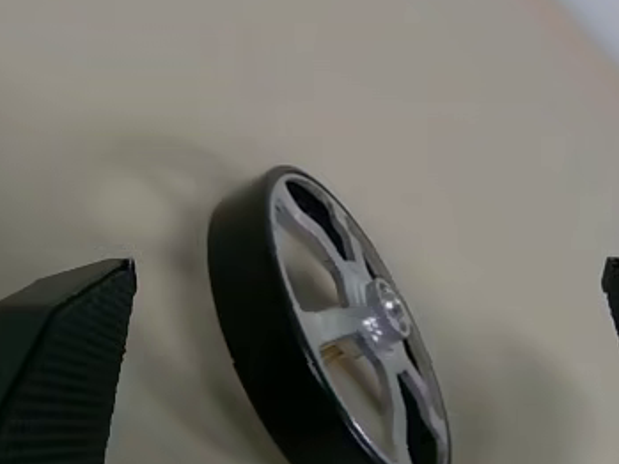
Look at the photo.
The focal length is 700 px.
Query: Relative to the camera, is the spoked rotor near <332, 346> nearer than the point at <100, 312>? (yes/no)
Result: no
